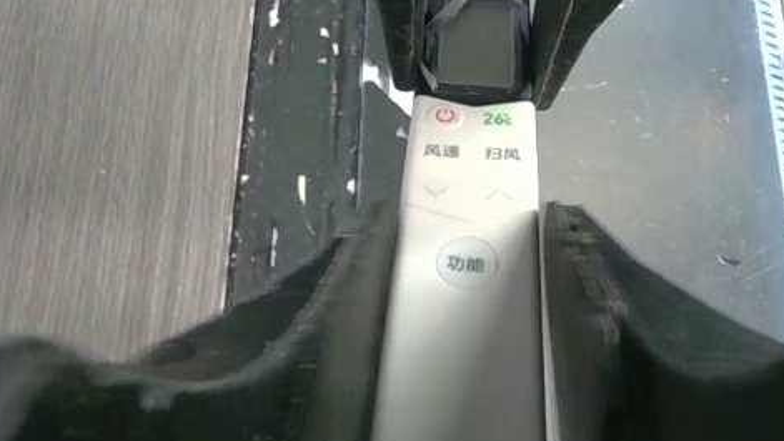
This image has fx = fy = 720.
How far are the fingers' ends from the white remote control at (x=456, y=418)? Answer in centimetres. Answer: 4.6cm
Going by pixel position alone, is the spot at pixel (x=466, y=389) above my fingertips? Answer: no
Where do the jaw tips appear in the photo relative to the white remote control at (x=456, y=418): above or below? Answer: above
